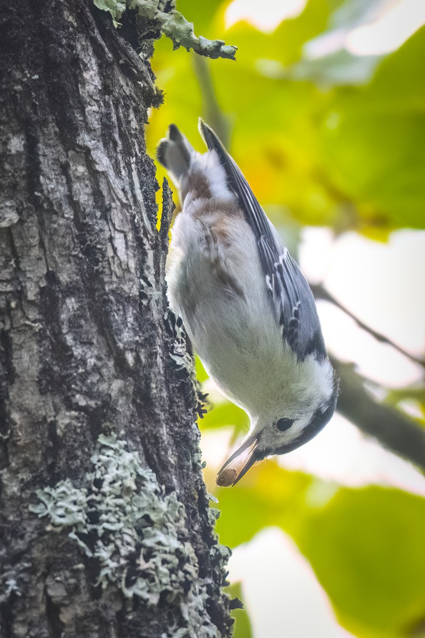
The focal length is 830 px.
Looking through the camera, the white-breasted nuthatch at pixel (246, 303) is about 27cm away.
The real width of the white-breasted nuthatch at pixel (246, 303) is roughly 4cm.
